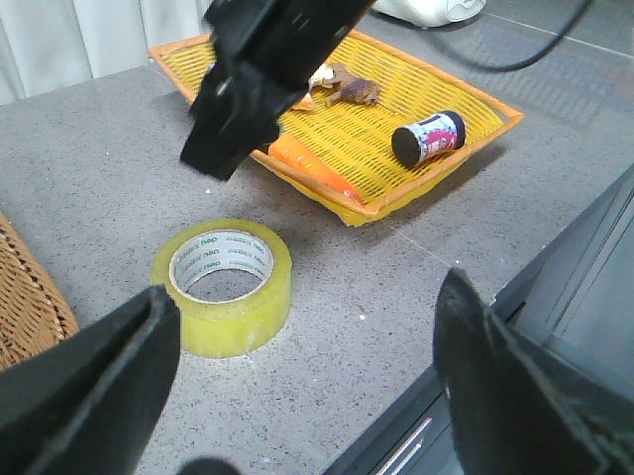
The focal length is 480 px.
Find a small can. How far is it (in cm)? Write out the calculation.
Position in the image: (428, 137)
Edges: (393, 152), (465, 125)
Apparent size = √((465 - 393)² + (152 - 125)²) = 77 px
True size ≈ 8.9 cm
Depth = focal length · true size / apparent size = 480 · 8.9 / 77 = 55.5 cm
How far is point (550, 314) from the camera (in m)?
1.288
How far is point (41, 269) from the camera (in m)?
0.353
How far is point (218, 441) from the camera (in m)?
0.332
